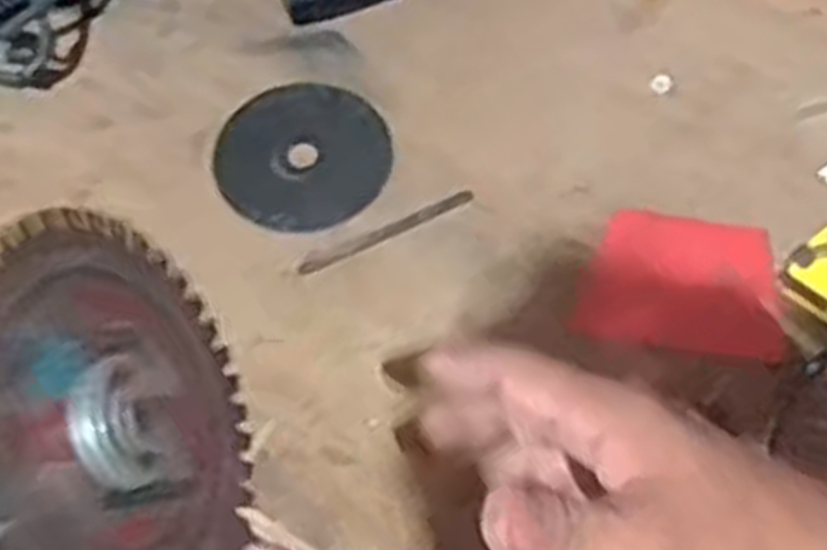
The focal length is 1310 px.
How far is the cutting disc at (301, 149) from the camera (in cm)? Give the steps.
Edge pixels: (212, 157), (393, 157)
True size ≈ 10.3 cm
Apparent size = 393 - 212 = 181 px
Distance = focal length * true size / apparent size = 1310 * 10.3 / 181 = 74.5 cm
